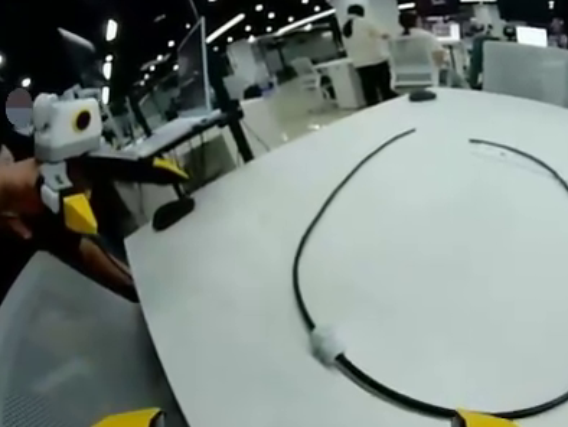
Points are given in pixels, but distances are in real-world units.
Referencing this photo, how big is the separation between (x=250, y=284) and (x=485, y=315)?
0.253 meters

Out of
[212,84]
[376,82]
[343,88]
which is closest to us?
[212,84]

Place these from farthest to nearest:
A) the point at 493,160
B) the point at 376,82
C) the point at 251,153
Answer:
the point at 376,82
the point at 251,153
the point at 493,160

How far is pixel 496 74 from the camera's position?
2.844ft

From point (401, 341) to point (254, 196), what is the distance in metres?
0.398

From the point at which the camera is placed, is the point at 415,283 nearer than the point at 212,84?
Yes

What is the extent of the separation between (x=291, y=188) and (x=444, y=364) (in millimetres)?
406

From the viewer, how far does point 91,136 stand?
0.867 ft

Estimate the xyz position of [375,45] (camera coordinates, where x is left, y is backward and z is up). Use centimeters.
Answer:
(-99.6, -301.9, 197.4)

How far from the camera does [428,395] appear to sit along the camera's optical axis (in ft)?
0.558

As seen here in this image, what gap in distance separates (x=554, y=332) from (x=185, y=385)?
1.111 feet

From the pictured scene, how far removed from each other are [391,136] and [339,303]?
0.490 metres

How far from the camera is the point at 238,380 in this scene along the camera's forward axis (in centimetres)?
23.5

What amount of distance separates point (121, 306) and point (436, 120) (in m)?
0.775

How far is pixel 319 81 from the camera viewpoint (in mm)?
4551

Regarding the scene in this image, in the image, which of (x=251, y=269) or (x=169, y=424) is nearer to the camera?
(x=169, y=424)

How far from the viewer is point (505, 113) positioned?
25.32 inches

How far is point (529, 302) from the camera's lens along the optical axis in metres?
0.199

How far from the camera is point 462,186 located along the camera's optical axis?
39.0 cm

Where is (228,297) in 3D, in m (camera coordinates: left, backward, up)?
(0.065, -0.338, -0.096)

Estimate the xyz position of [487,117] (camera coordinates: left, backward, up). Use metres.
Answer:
(-0.510, -0.633, 0.273)

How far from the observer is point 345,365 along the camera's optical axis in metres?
0.211

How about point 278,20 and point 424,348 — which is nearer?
point 424,348
